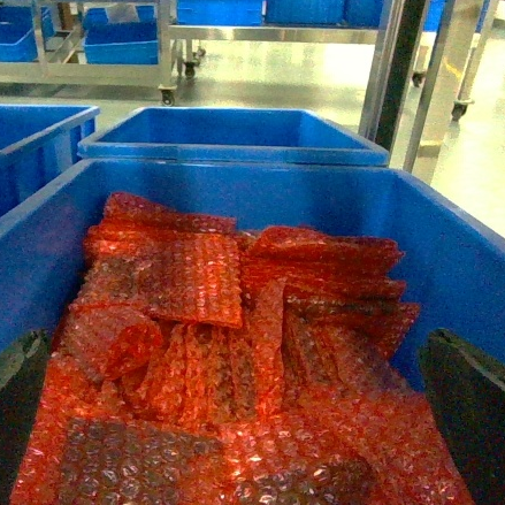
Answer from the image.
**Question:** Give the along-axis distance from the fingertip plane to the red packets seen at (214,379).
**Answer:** 14.3 cm ahead.

